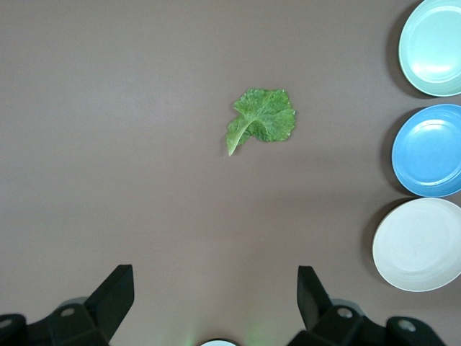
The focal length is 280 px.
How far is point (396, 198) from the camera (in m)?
0.626
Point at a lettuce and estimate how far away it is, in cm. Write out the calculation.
Location: (266, 118)
Endpoints: (227, 125), (292, 107)
Size in the image = sqrt((292 - 227)**2 + (125 - 107)**2) = 67 px
Actual size ~ 14.1 cm
Depth = focal length * actual size / size in the image = 280 * 14.1 / 67 = 58.9 cm
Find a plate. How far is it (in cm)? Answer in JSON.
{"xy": [416, 241], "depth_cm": 63.3}
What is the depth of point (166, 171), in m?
0.622
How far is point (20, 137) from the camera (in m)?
0.611
